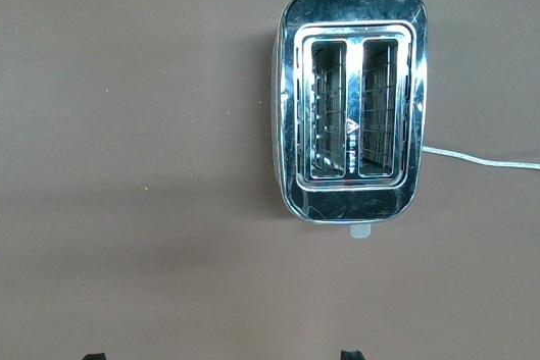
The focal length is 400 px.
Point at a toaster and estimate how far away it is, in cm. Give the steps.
Pixel: (350, 102)
Opposite edges: (273, 112), (426, 106)
Size in the image = √((426 − 273)² + (112 − 106)²) = 153 px
Actual size ≈ 15.9 cm
Depth = focal length × actual size / size in the image = 400 × 15.9 / 153 = 41.6 cm
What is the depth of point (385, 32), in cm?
39.0
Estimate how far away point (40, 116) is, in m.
0.585
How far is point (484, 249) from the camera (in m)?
0.630
